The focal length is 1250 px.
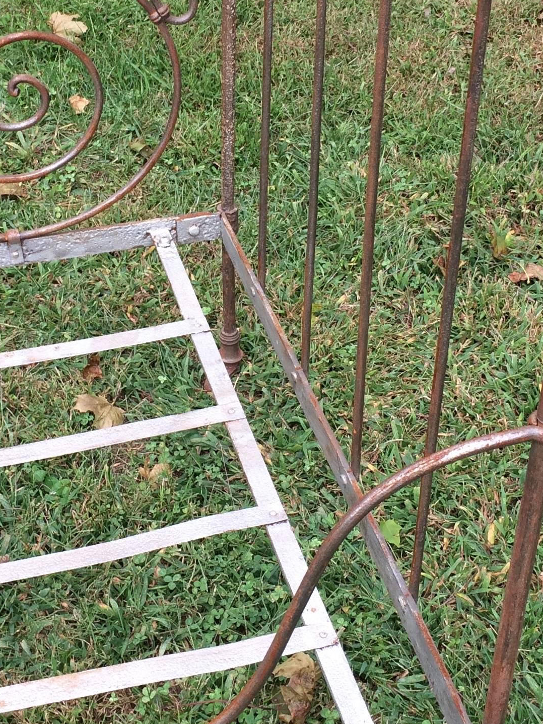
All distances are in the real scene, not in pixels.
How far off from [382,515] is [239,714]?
718 mm

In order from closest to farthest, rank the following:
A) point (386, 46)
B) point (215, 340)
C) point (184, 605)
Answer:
1. point (386, 46)
2. point (184, 605)
3. point (215, 340)

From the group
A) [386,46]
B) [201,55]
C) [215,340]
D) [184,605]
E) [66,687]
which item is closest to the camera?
[386,46]

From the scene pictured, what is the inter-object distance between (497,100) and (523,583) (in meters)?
1.94

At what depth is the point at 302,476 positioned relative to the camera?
223 cm

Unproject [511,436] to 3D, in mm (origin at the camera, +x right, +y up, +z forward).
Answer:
(217, -66, 1160)

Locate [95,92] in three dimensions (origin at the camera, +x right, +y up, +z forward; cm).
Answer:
(-29, 44, 200)

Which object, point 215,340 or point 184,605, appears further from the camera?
point 215,340

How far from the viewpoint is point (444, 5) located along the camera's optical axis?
3.31 metres

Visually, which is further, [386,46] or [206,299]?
[206,299]

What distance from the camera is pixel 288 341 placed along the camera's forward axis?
199 centimetres

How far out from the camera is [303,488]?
2202 mm

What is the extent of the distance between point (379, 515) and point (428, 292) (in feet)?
1.94

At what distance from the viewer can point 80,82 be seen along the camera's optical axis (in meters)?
3.09

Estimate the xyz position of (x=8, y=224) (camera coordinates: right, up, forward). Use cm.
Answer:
(-58, 30, 272)

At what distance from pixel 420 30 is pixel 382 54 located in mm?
1966

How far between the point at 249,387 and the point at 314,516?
0.35 m

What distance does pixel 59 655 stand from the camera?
1.95 m

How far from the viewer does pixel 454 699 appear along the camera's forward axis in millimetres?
1451

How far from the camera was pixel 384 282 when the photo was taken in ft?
8.47

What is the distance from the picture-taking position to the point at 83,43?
320 centimetres

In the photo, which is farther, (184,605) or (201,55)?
(201,55)

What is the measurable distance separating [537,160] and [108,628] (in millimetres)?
1484
